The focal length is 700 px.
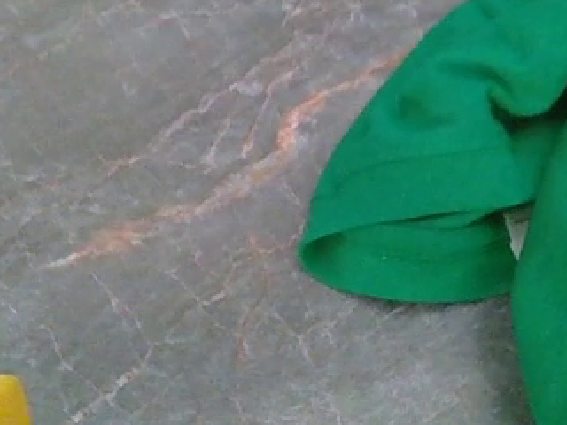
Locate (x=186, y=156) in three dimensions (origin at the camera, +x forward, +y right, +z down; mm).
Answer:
(269, -37, -22)

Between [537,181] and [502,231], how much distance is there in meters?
0.022

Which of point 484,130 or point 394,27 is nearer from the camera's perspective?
point 484,130

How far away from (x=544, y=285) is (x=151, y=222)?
5.35 inches

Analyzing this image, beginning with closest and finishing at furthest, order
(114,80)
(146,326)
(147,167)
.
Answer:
(146,326)
(147,167)
(114,80)

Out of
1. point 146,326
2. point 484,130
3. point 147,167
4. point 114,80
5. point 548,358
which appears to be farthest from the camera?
point 114,80

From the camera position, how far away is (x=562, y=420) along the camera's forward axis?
0.617 ft

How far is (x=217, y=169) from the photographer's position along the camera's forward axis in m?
0.266

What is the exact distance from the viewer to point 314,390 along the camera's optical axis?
0.742ft

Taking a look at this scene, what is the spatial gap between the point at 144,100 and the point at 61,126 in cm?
3.4

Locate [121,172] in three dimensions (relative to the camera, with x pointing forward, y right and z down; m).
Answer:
(0.266, -0.061, -0.015)

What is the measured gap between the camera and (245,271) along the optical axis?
246 mm

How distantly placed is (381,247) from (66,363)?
0.357 ft

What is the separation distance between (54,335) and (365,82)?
0.151 meters

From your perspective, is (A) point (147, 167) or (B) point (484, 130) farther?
(A) point (147, 167)

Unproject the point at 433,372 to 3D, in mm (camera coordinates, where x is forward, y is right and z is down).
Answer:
(227, 48, 51)

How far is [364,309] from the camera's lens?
0.238m

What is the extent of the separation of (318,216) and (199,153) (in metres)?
0.059

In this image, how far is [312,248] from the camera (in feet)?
0.795

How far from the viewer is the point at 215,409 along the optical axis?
22.4 cm

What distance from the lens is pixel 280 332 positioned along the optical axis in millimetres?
235

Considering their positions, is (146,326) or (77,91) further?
(77,91)

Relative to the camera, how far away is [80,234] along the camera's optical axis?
0.254 meters
